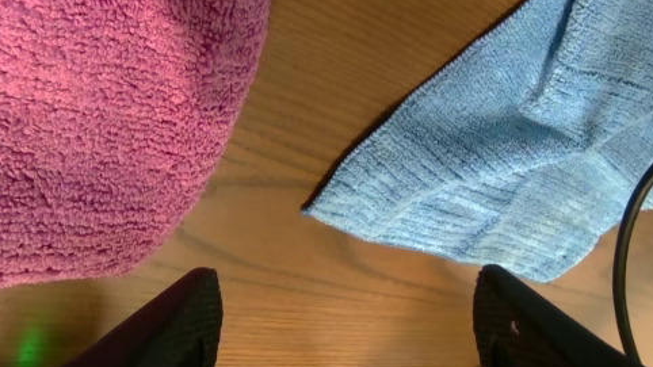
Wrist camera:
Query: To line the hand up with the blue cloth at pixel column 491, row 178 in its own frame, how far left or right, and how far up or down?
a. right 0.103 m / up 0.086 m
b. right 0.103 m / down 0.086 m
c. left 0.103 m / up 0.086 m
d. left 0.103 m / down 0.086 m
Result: b
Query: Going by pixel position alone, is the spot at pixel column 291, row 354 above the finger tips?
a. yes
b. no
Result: b
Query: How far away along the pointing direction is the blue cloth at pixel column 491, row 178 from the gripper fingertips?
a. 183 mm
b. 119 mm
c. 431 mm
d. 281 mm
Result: a
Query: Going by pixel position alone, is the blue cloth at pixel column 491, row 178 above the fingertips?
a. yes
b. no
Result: a
